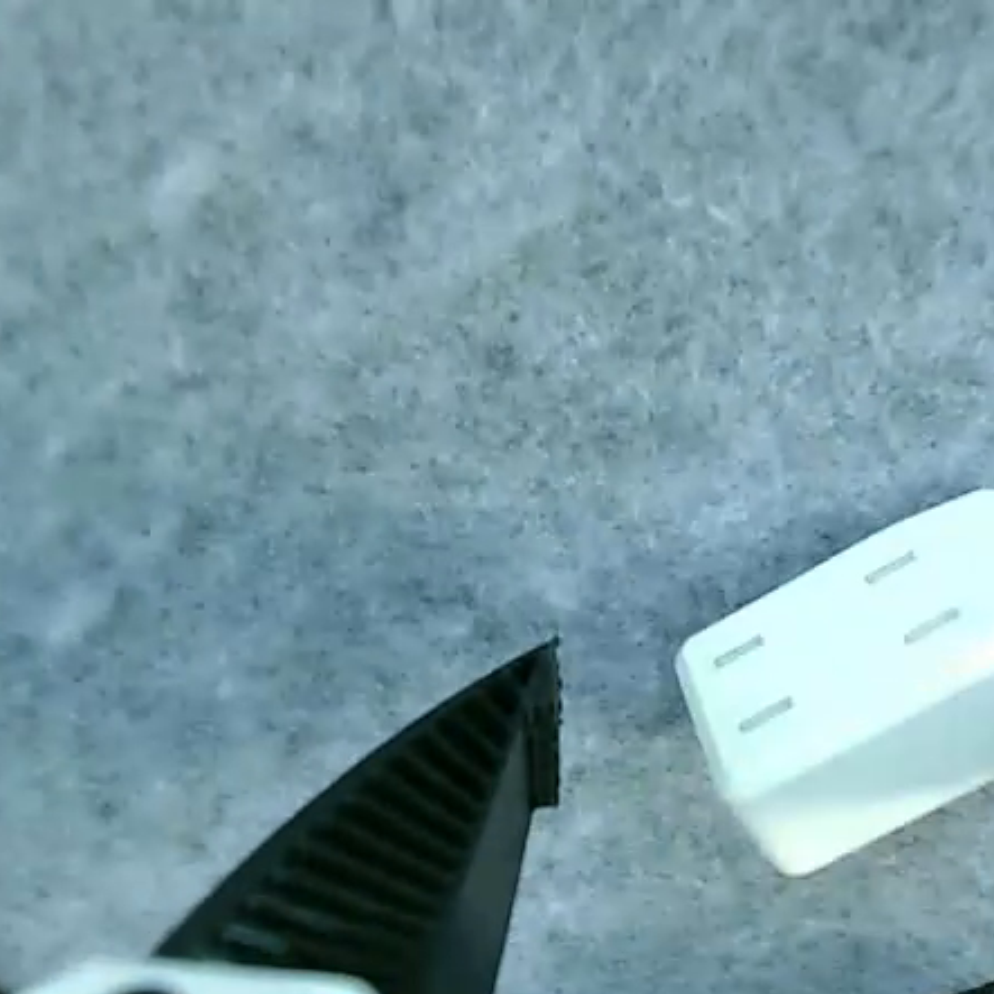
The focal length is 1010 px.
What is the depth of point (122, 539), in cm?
14.1
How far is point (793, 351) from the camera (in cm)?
12.9
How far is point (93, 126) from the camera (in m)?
0.124
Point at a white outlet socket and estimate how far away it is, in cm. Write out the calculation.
Pixel: (889, 663)
Edges: (861, 541), (991, 779)
Apparent span = √((991 - 861)² + (779 - 541)²) = 271 px
Actual span ≈ 3.4 cm
Depth = focal length × actual span / apparent span = 1010 × 3.4 / 271 = 12.7 cm
